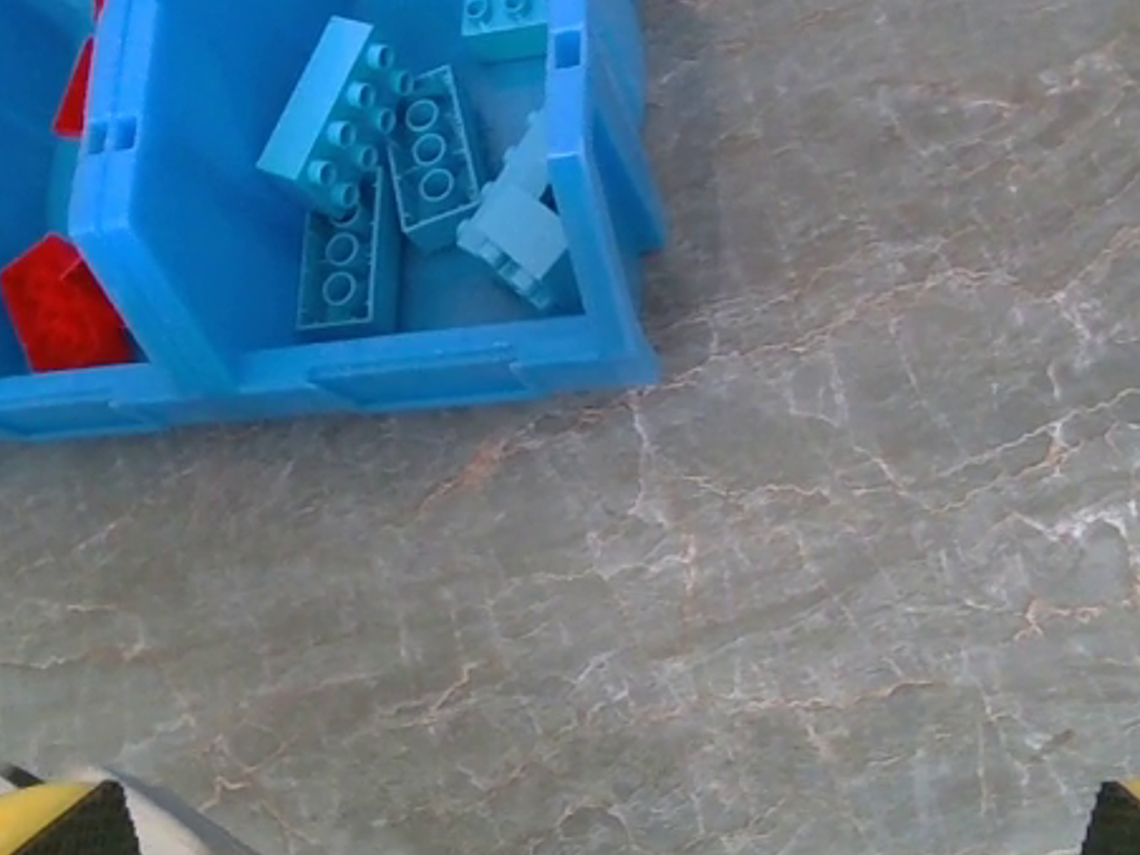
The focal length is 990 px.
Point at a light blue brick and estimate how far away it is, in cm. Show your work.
Location: (336, 122)
Opposite edges: (302, 195), (380, 39)
Size in the image = √((380 − 302)² + (195 − 39)²) = 174 px
Real size ≈ 6.3 cm
Depth = focal length × real size / size in the image = 990 × 6.3 / 174 = 35.8 cm
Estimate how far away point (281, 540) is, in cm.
38.0
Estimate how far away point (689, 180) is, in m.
0.368
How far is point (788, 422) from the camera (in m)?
0.336
